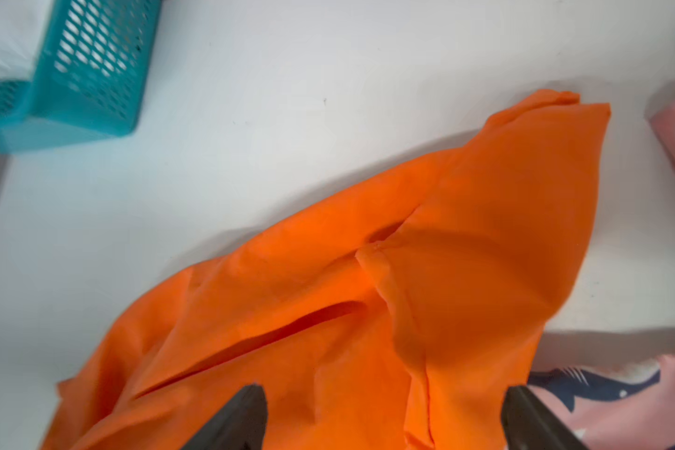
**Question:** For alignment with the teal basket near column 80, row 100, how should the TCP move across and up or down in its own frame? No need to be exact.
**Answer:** left: 31 cm, up: 5 cm

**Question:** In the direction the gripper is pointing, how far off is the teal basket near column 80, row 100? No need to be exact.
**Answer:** 28 cm

